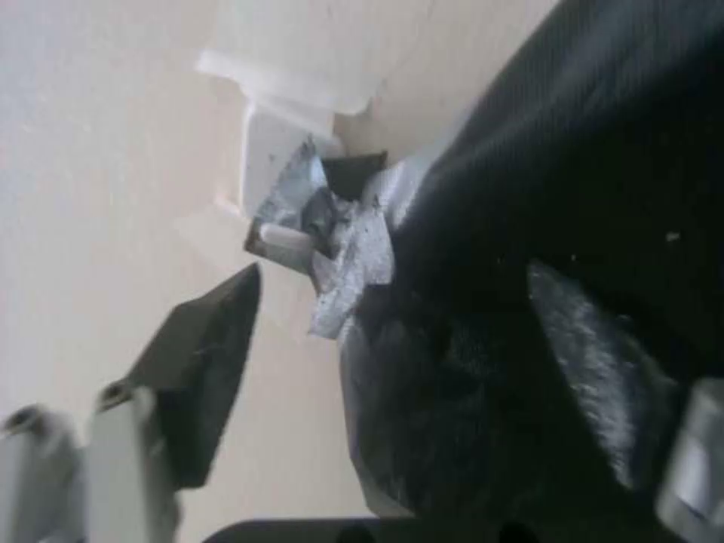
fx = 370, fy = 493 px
Query: Let me know the depth of pixel (305, 146).
Result: 152 mm
Query: Would you say pixel (193, 44) or pixel (344, 498) is farther from the camera?
Result: pixel (344, 498)
Query: which of pixel (292, 369) and pixel (281, 492) does the camera see from farther away
Result: pixel (281, 492)
Query: how far away is pixel (344, 498) from pixel (292, 369)
Result: 89 mm
Query: How far does pixel (47, 124) sit from pixel (281, 492)?
Result: 239 mm
